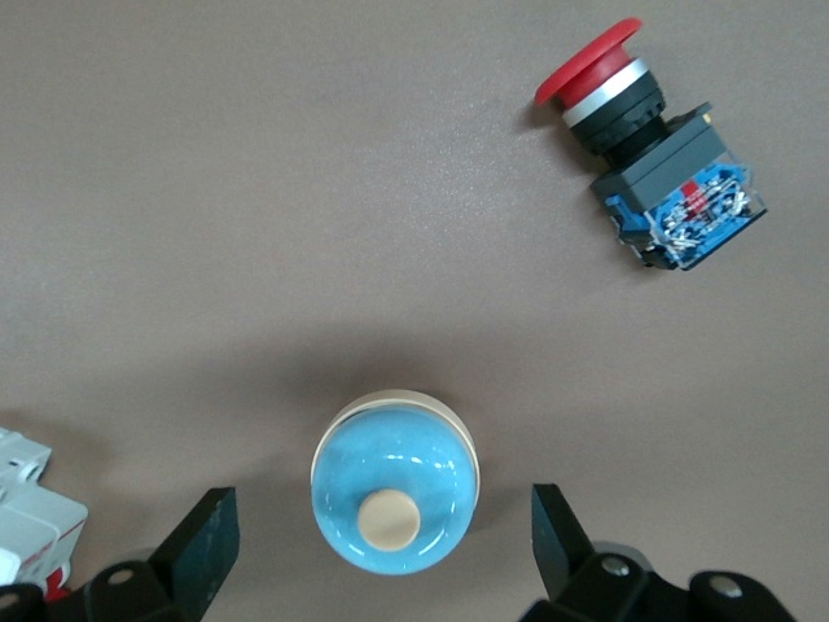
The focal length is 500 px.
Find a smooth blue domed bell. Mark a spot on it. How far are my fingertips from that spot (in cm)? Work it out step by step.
Where the fingertips would meet: pixel (384, 495), depth ≈ 16.4 cm
Smooth blue domed bell: pixel (395, 496), depth ≈ 15.7 cm
Forward = object depth - fingertip depth = 15.7 - 16.4 = -0.7 cm
Right of the fingertips ≈ 0.4 cm
Down from the fingertips ≈ -0.2 cm
Distance = √(forward² + right² + down²) = √((-0.7)² + 0.4² + (-0.2)²) = 0.8 cm
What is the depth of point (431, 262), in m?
0.190
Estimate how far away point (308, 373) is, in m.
0.195
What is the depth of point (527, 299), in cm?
19.1
